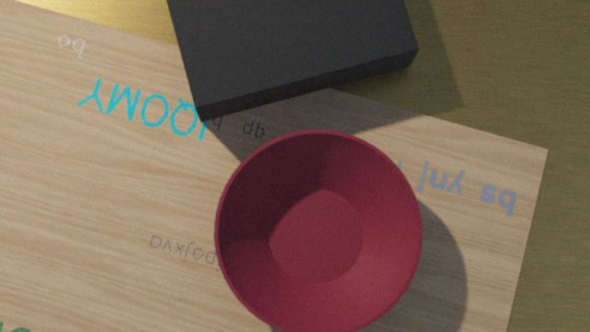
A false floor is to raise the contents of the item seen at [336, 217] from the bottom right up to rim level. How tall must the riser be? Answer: ~0.9 inches
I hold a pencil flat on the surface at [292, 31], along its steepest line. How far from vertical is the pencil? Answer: ~90°
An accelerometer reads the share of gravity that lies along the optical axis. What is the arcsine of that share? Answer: ~80°
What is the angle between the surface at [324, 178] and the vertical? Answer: ~48°
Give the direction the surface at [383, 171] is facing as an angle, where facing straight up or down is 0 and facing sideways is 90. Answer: ~51°
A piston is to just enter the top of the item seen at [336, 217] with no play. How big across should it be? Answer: ~3.3 inches
